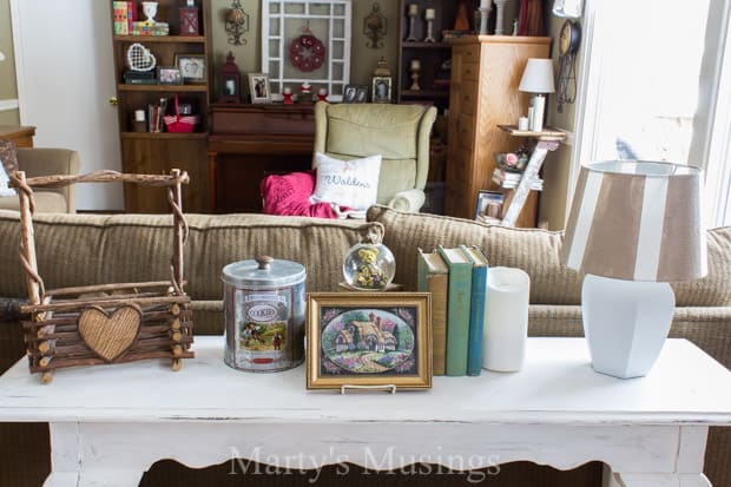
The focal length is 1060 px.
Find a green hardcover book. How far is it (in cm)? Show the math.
Pixel: (458, 309)
Opposite edges: (458, 248), (458, 374)
Size in pixels = 374 - 248 = 126 px
Physical size ≈ 21.6 cm
Distance = focal length × physical size / size in pixels = 1060 × 21.6 / 126 = 181.7 cm
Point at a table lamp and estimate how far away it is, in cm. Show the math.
Pixel: (632, 255)
Opposite edges: (620, 377), (644, 163)
Size in pixels = √((644 - 620)² + (377 - 163)²) = 215 px
Physical size ≈ 35.9 cm
Distance = focal length × physical size / size in pixels = 1060 × 35.9 / 215 = 177.0 cm
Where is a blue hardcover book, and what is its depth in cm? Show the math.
Pixel: (476, 308)
Opposite edges: (474, 374), (476, 247)
Size in pixels = √((476 - 474)² + (374 - 247)²) = 127 px
Physical size ≈ 21.9 cm
Distance = focal length × physical size / size in pixels = 1060 × 21.9 / 127 = 182.8 cm
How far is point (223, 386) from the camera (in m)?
1.757
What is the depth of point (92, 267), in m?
2.056
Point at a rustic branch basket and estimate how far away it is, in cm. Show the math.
Pixel: (104, 304)
Opposite edges: (85, 175), (116, 361)
Size in pixels = √((116 - 85)² + (361 - 175)²) = 189 px
Physical size ≈ 32.1 cm
Distance = focal length × physical size / size in pixels = 1060 × 32.1 / 189 = 180.0 cm
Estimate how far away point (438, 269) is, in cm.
180.1
